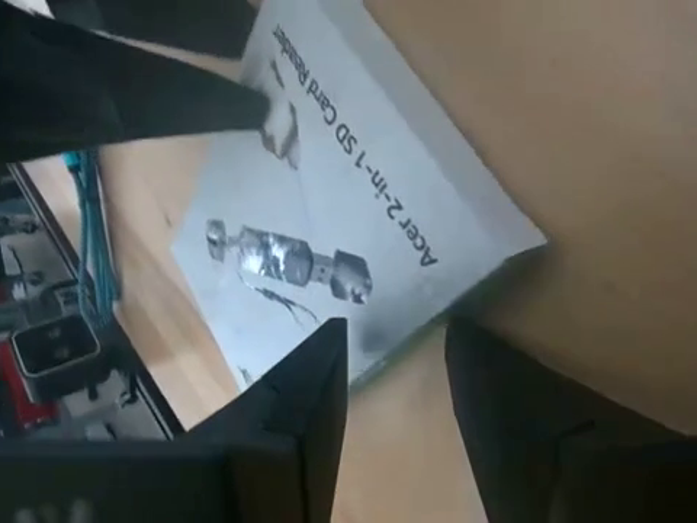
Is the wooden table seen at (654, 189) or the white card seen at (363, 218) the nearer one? wooden table
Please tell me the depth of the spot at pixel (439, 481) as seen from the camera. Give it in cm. 11.5
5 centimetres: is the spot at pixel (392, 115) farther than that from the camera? Yes.
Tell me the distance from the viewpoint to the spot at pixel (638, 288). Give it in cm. 7.3
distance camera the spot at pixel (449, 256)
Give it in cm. 9.0
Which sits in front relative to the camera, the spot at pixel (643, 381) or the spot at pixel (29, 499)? spot at pixel (29, 499)
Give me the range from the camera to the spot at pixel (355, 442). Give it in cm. 13.8
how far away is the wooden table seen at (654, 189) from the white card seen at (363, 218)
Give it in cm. 5.5
